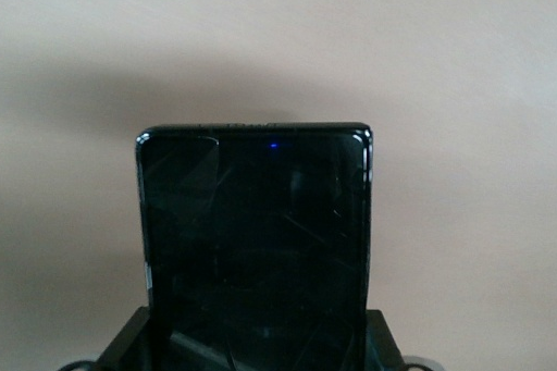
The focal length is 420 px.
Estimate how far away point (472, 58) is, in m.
0.22
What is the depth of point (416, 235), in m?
0.25
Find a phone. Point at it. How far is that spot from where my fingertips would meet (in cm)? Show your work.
Where the fingertips would meet: at (259, 325), depth ≈ 16.4 cm
Phone: at (255, 210), depth ≈ 13.3 cm
Ahead = object depth - fingertip depth = 13.3 - 16.4 = -3.1 cm
Right of the fingertips ≈ 0.1 cm
Down from the fingertips ≈ -4.8 cm
Total distance = √(ahead² + right² + down²) = √((-3.1)² + 0.1² + (-4.8)²) = 5.7 cm
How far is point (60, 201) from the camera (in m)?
0.20
